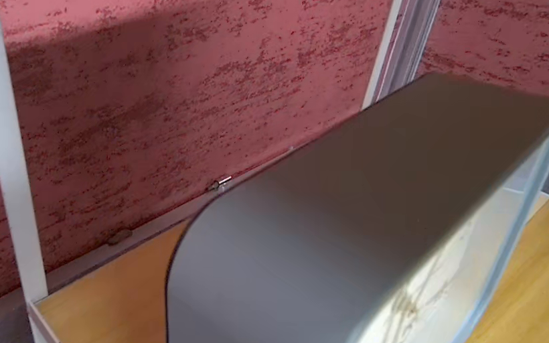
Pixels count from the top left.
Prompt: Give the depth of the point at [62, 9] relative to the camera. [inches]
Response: 13.1 inches

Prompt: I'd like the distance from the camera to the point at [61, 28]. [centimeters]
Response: 33.8 centimeters

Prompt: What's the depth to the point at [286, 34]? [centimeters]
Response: 59.4 centimeters

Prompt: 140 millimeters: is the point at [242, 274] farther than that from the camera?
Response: no

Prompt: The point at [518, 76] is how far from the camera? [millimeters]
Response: 790 millimeters

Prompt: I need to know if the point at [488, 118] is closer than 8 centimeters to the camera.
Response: no

